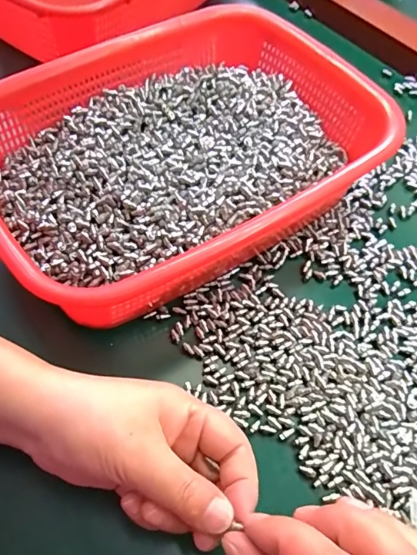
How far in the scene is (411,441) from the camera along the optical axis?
27.6 centimetres

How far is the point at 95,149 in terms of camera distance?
33.3 centimetres

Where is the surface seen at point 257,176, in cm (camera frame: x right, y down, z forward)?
(3.2, -6.9, 33.6)

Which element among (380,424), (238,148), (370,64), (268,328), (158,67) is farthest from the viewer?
(370,64)

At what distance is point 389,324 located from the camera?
0.326 m

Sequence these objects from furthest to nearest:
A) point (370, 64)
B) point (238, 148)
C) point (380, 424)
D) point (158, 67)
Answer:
point (370, 64) > point (158, 67) > point (238, 148) > point (380, 424)

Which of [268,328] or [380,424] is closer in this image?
[380,424]

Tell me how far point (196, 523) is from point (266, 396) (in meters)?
0.110

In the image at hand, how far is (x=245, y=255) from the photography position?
339 mm

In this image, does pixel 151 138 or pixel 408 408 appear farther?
pixel 151 138

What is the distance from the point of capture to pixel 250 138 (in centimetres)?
35.9

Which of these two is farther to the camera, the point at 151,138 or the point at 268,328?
the point at 151,138

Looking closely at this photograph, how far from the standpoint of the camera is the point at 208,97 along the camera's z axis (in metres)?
0.394

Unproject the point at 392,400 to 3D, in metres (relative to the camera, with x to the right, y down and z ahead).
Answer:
(0.113, 0.080, 0.292)

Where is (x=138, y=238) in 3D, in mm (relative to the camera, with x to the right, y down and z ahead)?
(-50, -24, 306)

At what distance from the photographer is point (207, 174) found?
0.343 metres

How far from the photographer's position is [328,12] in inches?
21.50

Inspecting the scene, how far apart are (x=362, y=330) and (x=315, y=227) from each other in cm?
9.1

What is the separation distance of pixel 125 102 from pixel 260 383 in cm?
24.0

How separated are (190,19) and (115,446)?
0.354 metres

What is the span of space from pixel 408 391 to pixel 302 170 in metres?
0.171

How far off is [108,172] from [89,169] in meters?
0.013

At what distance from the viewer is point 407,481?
0.260 metres
